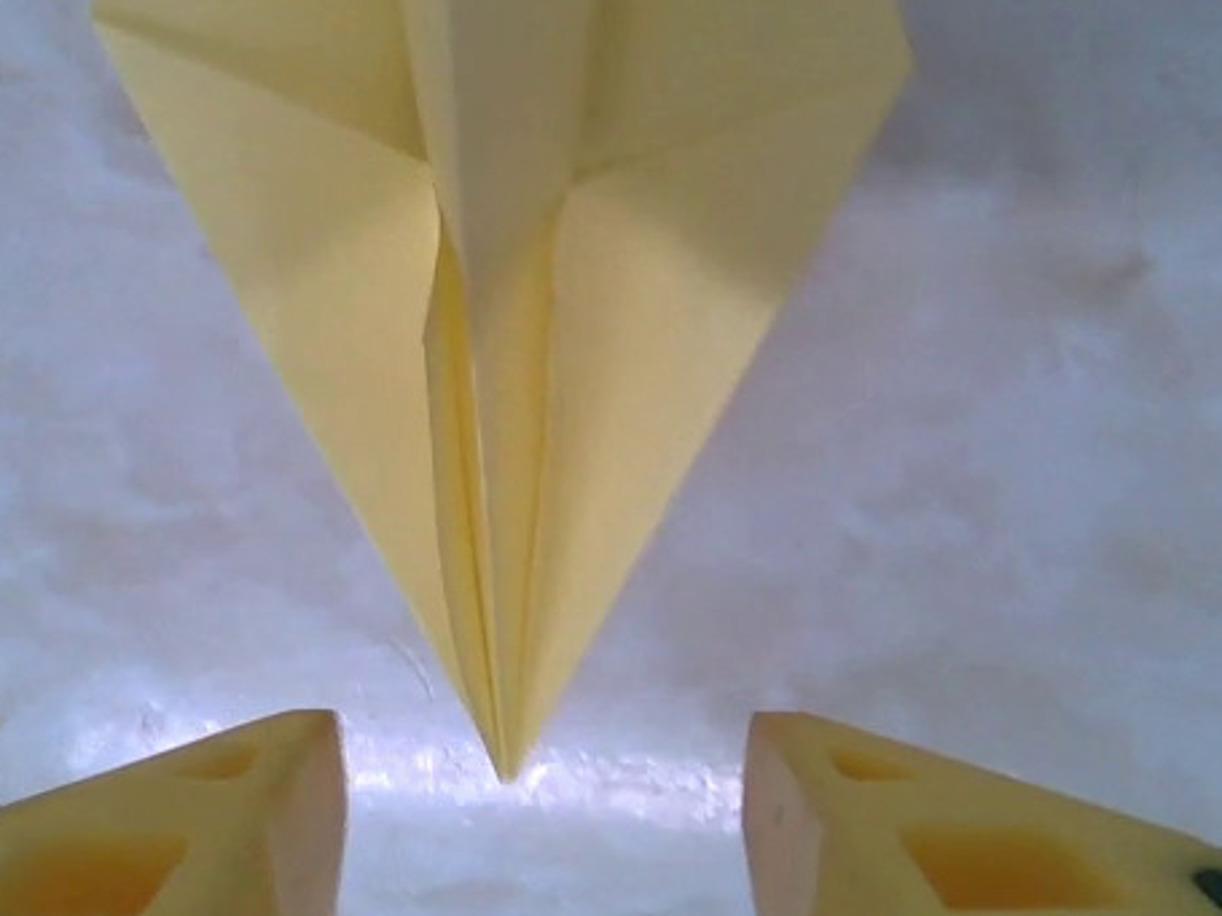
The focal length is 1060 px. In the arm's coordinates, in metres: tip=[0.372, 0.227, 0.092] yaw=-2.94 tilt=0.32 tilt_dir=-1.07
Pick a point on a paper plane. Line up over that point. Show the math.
Paper plane: pixel (500, 248)
Where the gripper would land: (585, 546)
Error right in the image ≈ -0.010 m
Error up in the image ≈ 0.044 m
Image right, in the arm's axes = (cos(yaw), sin(yaw)) = (cos(-2.94), sin(-2.94)) = (-0.980, -0.200)
Image up, in the arm's axes = (-sin(yaw), cos(yaw)) = (0.200, -0.980)
Move = error right × image right + error up × image up = -0.010 × (-0.980, -0.200) + 0.044 × (0.200, -0.980) = (0.019, -0.041) m
Target = tip + move = (0.372, 0.227) + (0.019, -0.041) = (0.391, 0.186) m
Length of the move = √(0.019² + (-0.041)²) = 0.045 m
Already lined up (within 0.02 m)? 0.045 ≥ 0.02, so no
